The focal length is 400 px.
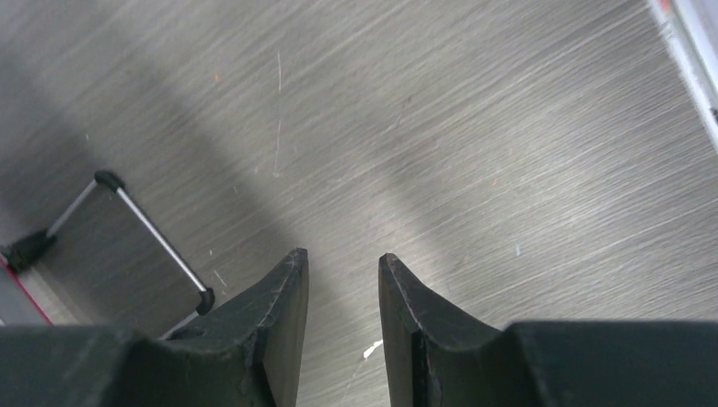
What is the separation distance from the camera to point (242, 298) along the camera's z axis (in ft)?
0.32

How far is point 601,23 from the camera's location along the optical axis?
0.27 meters

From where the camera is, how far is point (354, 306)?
33.4cm

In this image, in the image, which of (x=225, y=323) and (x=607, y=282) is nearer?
(x=225, y=323)

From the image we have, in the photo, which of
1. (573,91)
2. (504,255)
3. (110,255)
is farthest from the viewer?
(110,255)

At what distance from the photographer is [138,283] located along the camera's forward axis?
14.49 inches

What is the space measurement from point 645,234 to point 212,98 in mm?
345

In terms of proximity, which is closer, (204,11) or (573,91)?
(573,91)

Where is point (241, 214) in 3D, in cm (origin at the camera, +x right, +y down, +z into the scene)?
(-10.0, 0.9, 33.7)

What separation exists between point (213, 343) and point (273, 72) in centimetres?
27.8

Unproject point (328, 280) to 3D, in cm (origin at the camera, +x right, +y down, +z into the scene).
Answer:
(-2.6, 6.5, 33.4)

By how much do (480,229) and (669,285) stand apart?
0.14 m

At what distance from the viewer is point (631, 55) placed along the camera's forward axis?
0.27 metres

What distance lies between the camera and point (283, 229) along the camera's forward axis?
0.33 metres

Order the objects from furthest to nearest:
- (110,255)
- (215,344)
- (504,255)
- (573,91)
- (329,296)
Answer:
(110,255) > (329,296) > (504,255) > (573,91) > (215,344)

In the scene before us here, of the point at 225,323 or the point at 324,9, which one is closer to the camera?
the point at 225,323

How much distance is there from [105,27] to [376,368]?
37.0 centimetres

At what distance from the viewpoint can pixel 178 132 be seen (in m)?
0.33

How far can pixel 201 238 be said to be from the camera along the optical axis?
0.35 m

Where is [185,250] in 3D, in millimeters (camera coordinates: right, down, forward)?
(-156, 42, 353)

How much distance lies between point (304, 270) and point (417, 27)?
22.1 centimetres

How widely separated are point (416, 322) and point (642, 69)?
28.2 centimetres

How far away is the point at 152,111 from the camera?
33.5 centimetres
